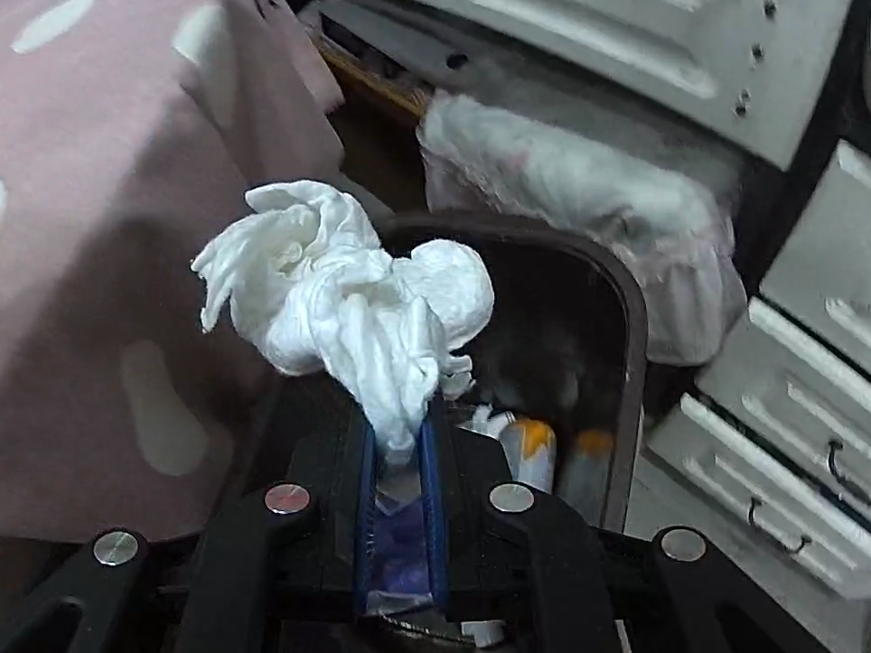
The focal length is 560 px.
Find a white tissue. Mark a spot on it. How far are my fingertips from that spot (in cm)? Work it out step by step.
Where the fingertips would meet: at (405, 410), depth ≈ 12.9 cm
White tissue: at (304, 272), depth ≈ 13.3 cm
Ahead = object depth − fingertip depth = 13.3 − 12.9 = 0.4 cm
Right of the fingertips ≈ -2.4 cm
Down from the fingertips ≈ -3.3 cm
Total distance = √(ahead² + right² + down²) = √(0.4² + (-2.4)² + (-3.3)²) = 4.1 cm
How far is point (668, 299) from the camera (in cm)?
45.2
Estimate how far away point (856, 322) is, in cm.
33.3
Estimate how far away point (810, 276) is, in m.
0.351
